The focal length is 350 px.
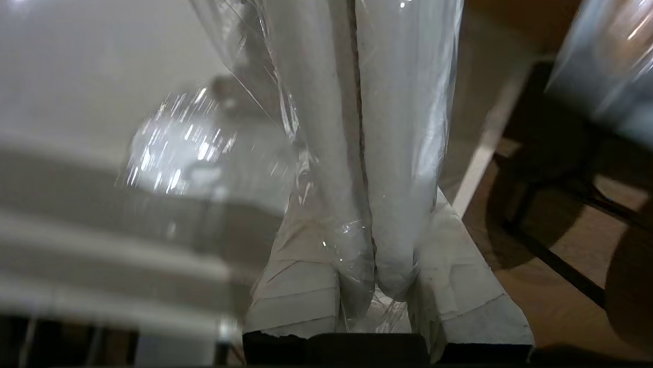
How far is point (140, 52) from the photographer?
0.381 meters

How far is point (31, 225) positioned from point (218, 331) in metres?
0.185

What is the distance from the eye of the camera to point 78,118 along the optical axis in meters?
0.400

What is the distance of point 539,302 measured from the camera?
3.529 ft

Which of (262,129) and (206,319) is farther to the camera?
(262,129)

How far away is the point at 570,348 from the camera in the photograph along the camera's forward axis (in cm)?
116.2

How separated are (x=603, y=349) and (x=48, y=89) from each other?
5.456 ft

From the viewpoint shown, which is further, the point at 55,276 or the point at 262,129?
the point at 262,129

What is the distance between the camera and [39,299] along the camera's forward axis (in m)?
0.249

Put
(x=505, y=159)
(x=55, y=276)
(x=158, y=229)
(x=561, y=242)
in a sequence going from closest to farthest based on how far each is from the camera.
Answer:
(x=55, y=276) < (x=158, y=229) < (x=505, y=159) < (x=561, y=242)

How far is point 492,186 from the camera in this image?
92.1 centimetres

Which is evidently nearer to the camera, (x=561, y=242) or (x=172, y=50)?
(x=172, y=50)

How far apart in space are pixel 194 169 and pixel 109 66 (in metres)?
0.143

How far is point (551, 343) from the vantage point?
45.11 inches

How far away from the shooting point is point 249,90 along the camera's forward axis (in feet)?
1.320

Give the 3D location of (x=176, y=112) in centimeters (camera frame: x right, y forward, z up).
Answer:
(-16.6, 39.0, 7.9)

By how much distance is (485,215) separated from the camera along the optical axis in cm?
94.7

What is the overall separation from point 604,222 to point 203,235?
3.845ft

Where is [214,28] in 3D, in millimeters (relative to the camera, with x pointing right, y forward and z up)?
(-118, 373, 165)

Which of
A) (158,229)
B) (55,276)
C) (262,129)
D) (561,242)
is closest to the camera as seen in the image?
(55,276)

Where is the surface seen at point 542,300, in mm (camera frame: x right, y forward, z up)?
(688, 1076, -371)

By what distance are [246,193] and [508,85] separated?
289 mm

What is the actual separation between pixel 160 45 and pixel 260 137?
144mm
